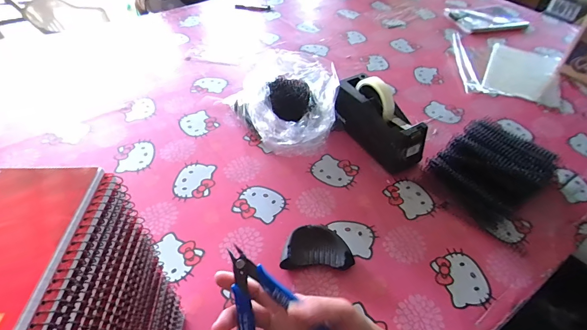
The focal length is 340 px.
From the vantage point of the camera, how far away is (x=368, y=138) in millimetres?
657

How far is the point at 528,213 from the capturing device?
563 mm

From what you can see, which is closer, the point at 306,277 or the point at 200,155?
the point at 306,277

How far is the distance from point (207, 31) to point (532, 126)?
36.09 inches

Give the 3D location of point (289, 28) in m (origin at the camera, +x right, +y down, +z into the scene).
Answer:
(-0.011, -0.415, 1.033)

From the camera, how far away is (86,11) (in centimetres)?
206.8

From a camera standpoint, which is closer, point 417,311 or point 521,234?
point 417,311

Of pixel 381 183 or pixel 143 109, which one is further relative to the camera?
pixel 143 109

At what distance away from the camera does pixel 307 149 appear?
635 mm

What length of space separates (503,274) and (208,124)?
23.48 inches

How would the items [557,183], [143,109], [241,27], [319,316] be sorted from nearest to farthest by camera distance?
[319,316], [557,183], [143,109], [241,27]

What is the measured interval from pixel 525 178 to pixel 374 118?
0.882ft

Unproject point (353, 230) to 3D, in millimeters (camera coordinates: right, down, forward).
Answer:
(98, 107, 555)

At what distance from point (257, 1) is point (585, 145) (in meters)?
1.039

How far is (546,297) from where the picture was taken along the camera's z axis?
1.065 meters

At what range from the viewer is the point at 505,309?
47.2 cm

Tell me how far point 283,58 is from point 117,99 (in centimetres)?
40.7

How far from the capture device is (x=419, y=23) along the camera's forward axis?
3.482ft

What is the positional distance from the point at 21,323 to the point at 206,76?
754mm

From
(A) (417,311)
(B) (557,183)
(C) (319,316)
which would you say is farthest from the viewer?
(B) (557,183)

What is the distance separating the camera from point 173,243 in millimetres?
531

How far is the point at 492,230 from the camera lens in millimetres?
555

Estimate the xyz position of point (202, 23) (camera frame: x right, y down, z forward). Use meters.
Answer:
(-0.288, -0.447, 1.070)
